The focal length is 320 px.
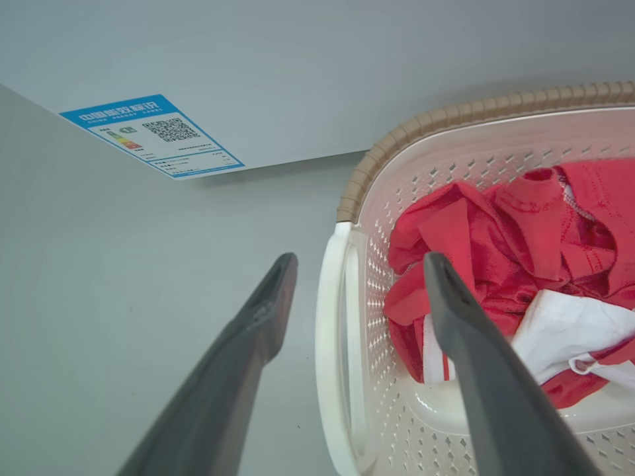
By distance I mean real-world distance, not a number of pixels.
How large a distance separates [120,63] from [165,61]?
0.080 feet

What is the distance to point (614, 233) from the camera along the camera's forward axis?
0.17 m

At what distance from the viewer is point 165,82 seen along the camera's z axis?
20.3cm

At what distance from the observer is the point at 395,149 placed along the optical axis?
164 millimetres

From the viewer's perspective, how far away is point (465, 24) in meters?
0.16

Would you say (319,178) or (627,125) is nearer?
(627,125)

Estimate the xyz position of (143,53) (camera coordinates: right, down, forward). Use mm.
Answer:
(-90, -96, 181)

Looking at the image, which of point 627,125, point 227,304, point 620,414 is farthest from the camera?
point 227,304

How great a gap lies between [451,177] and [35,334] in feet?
1.46

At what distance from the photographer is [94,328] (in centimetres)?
35.6

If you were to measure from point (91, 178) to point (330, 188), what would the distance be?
0.915 ft

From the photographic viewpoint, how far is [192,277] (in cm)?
34.7

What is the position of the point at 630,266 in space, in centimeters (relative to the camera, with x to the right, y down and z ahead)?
(18.7, 1.6, 16.7)

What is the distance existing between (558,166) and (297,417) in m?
0.29

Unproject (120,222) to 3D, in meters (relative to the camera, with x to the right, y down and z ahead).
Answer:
(-0.214, -0.017, 0.380)

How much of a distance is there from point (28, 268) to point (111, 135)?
0.24m

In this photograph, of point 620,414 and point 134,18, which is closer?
point 134,18

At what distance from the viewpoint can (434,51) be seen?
0.18 m

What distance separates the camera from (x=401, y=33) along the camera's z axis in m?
0.16

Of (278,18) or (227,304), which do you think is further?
(227,304)

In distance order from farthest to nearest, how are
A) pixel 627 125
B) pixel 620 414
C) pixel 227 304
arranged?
1. pixel 227 304
2. pixel 620 414
3. pixel 627 125

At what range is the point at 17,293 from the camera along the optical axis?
15.20 inches

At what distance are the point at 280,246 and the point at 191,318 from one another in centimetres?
11.4
